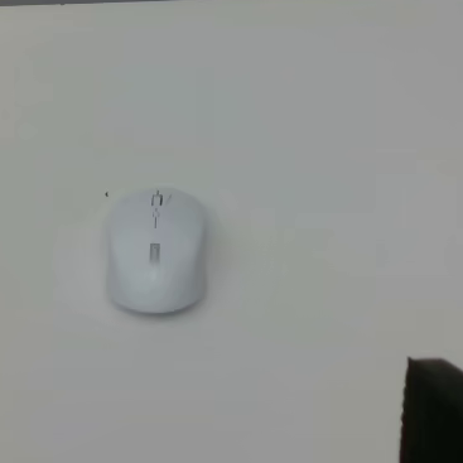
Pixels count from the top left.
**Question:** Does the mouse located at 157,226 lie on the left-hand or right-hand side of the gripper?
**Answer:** right

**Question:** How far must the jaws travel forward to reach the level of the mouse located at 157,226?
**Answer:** 332 mm

